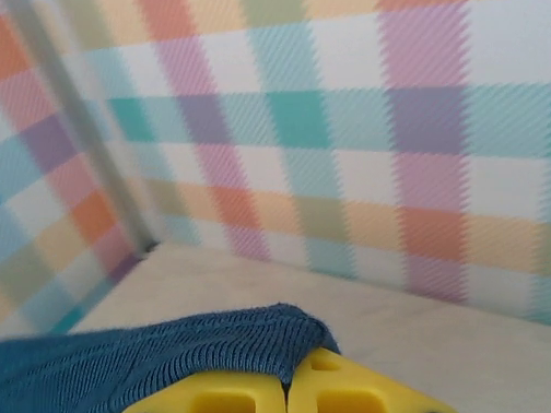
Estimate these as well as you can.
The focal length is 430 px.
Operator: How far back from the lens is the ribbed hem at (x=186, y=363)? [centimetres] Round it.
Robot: 8
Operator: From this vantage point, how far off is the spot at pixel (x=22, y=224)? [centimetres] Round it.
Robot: 77
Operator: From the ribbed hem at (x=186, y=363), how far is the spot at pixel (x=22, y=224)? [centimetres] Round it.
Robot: 82
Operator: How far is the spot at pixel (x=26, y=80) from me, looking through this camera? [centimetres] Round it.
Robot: 75
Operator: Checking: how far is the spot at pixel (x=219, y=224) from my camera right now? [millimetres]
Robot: 840
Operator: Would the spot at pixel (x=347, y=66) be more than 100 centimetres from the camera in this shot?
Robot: No.
